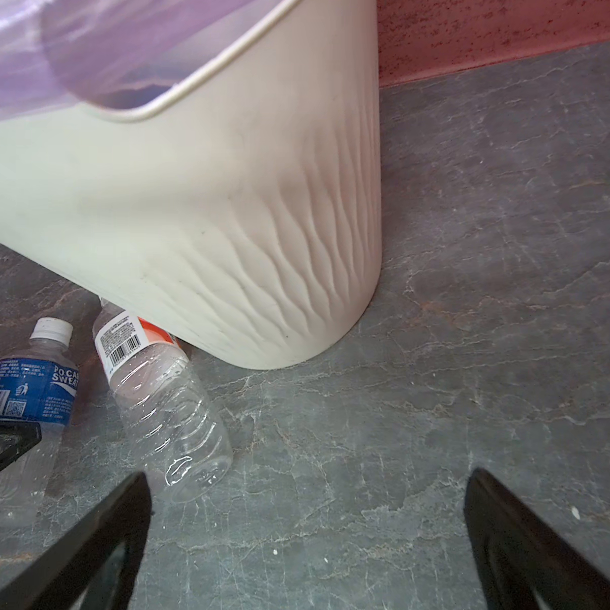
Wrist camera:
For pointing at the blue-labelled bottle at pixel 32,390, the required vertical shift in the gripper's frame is down.
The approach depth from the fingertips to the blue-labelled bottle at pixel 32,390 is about 16.6 centimetres.
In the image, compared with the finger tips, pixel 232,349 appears higher.
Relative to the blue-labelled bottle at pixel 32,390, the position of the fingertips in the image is lower.
